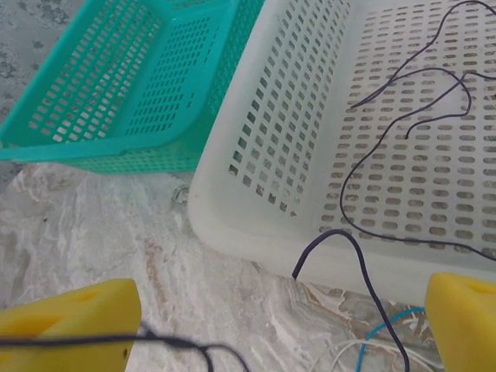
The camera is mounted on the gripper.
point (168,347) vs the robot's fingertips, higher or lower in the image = lower
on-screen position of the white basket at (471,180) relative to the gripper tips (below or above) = above
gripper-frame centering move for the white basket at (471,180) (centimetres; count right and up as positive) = (+13.6, -4.0)
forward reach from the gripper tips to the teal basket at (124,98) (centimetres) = 38.4
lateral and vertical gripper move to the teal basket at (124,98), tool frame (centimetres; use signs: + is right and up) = (-20.9, -4.2)
